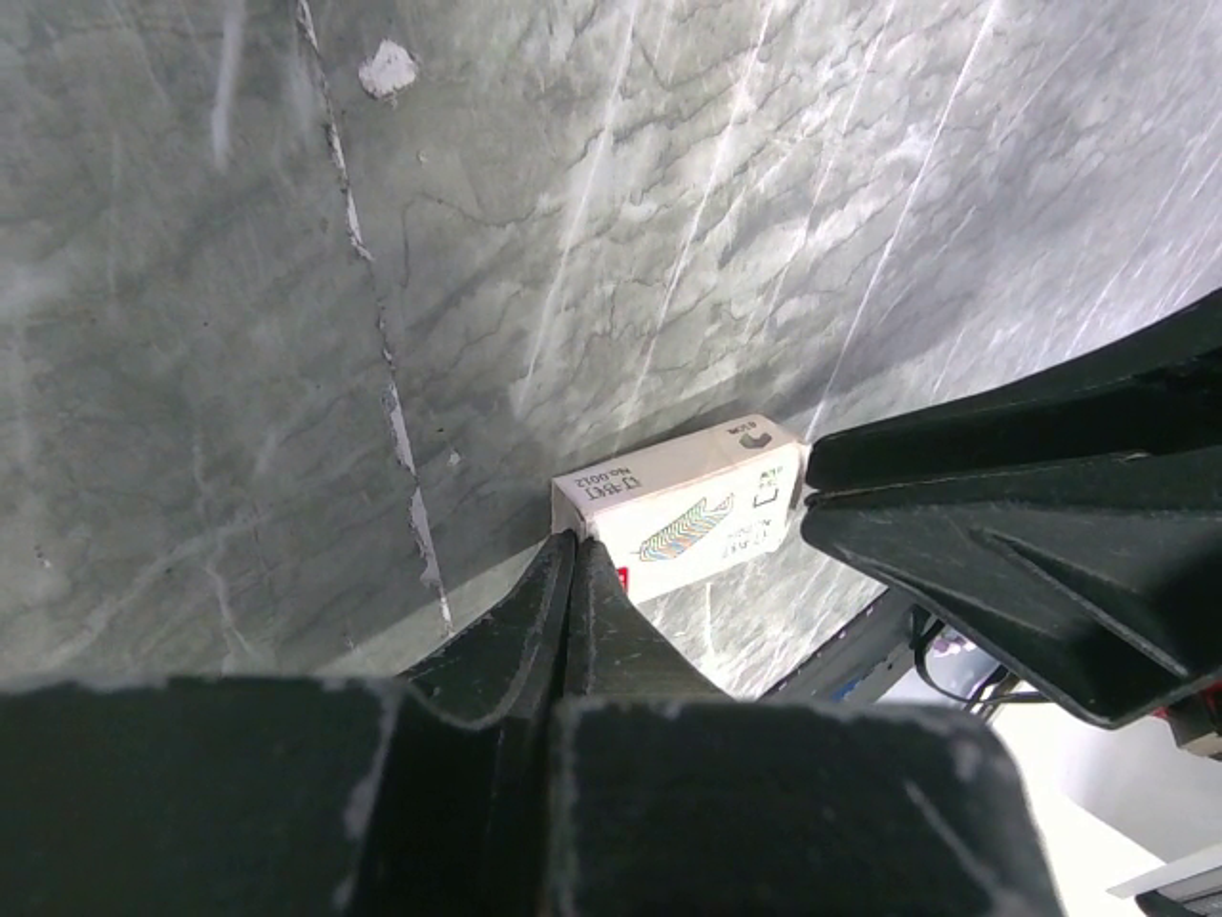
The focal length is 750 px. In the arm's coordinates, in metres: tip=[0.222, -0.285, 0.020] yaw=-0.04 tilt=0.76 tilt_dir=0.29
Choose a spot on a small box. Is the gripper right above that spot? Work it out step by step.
Small box: pixel (684, 507)
Where the gripper would land: (546, 525)
Offset right in the image ≈ 0.023 m
Offset up in the image ≈ 0.004 m
Image right, in the arm's axes = (cos(yaw), sin(yaw)) = (cos(-0.04), sin(-0.04)) = (0.999, -0.040)
Image up, in the arm's axes = (-sin(yaw), cos(yaw)) = (0.040, 0.999)
Move = offset right × image right + offset up × image up = 0.023 × (0.999, -0.040) + 0.004 × (0.040, 0.999) = (0.023, 0.003) m
Target = tip + move = (0.222, -0.285) + (0.023, 0.003) = (0.245, -0.282) m
Distance to move = √(0.023² + 0.003²) = 0.023 m
Lined up (within 0.02 m)? 0.023 ≥ 0.02, so no
